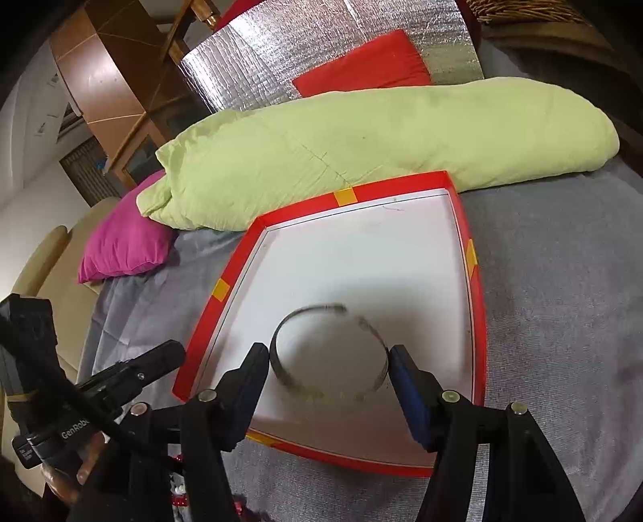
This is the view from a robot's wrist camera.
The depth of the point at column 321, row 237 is 28.2 cm.
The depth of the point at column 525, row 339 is 12.2 cm.
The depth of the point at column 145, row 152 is 67.8 cm.
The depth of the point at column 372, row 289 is 20.2 cm.
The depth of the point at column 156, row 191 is 40.1 cm.
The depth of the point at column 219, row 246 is 44.5 cm.
